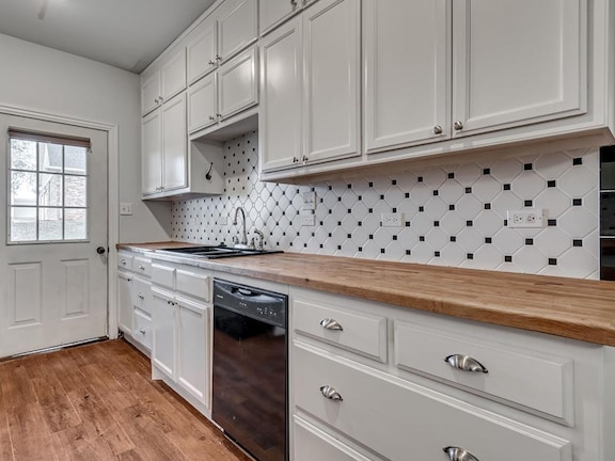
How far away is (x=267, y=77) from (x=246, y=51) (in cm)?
31

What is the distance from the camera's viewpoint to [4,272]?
288 centimetres

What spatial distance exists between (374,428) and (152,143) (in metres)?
3.16

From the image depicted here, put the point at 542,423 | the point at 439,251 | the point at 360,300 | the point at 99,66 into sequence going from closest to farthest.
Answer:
the point at 542,423, the point at 360,300, the point at 439,251, the point at 99,66

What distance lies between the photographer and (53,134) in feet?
10.1

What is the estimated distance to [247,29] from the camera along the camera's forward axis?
6.87 feet

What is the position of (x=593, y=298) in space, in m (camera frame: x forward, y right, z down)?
(0.90, 0.76, 0.18)

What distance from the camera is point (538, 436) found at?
76 cm

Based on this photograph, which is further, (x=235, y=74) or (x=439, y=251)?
(x=235, y=74)

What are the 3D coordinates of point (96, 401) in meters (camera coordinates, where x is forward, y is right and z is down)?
(2.20, -1.31, 1.07)

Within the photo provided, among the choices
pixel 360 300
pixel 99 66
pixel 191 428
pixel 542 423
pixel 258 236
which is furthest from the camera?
pixel 99 66

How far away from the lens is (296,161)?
1797mm

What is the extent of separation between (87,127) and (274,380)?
3072 millimetres

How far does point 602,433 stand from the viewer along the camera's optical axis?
27.3 inches

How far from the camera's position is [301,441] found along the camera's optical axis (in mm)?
1347

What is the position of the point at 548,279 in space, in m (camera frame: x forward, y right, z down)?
(1.22, 0.86, 0.17)

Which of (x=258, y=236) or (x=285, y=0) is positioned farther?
(x=258, y=236)

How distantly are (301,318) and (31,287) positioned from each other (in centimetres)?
287

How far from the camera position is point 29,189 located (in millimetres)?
2964

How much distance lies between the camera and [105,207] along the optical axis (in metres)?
3.35

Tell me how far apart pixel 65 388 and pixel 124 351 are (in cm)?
67

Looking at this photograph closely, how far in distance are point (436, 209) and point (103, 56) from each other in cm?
329

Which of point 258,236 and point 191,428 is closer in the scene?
point 191,428
